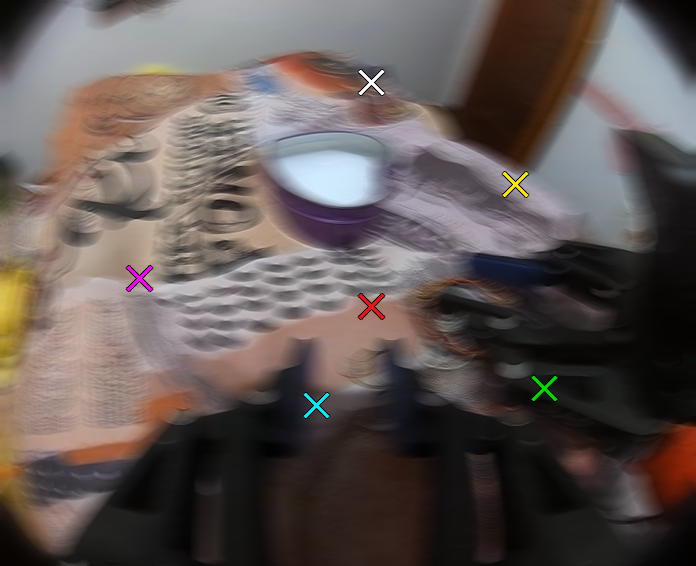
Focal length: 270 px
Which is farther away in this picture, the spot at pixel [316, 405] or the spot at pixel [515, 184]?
The spot at pixel [515, 184].

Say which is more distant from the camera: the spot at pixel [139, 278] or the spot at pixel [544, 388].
The spot at pixel [139, 278].

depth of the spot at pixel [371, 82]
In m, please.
Approximately 0.497 m.

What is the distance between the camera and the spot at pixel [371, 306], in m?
Approximately 0.144 m.

